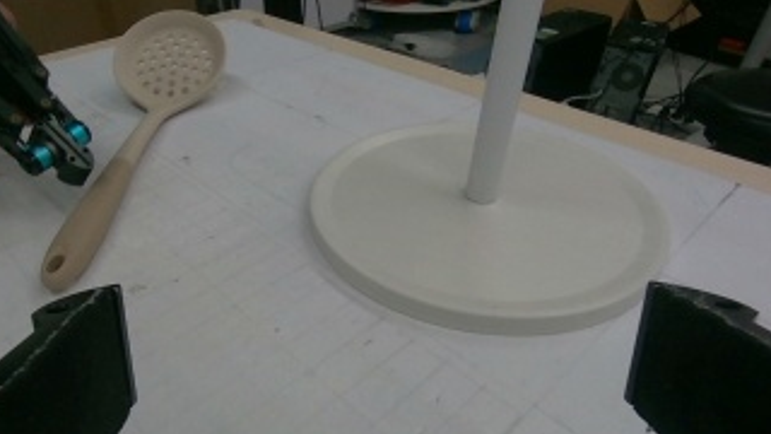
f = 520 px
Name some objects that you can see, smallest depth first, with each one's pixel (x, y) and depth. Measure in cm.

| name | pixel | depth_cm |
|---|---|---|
| white round stand | [569, 239] | 27.3 |
| beige slotted spoon | [167, 63] | 46.7 |
| black computer tower | [569, 44] | 159.4 |
| black computer tower | [634, 49] | 160.2 |

